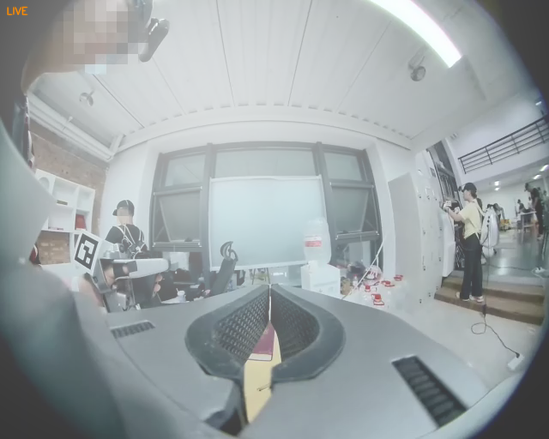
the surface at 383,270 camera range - 5ft
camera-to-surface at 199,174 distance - 6ft
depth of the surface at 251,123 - 5ft
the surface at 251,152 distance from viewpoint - 6ft
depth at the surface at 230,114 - 5ft
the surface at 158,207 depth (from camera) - 5ft
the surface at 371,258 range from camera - 6ft
